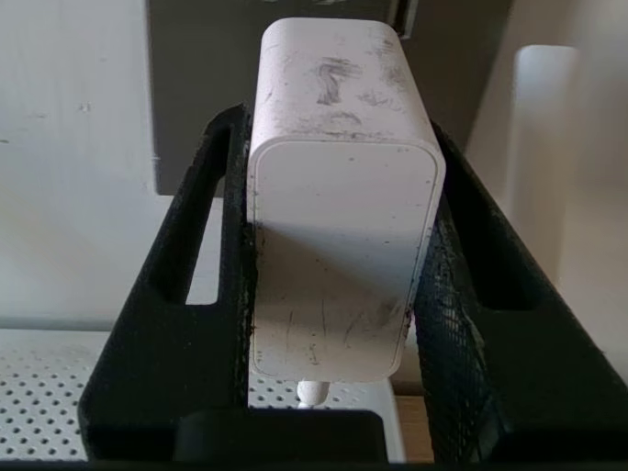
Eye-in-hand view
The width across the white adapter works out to 3.0 centimetres.
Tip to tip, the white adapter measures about 7.3 centimetres.
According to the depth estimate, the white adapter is 9.3 centimetres from the camera.
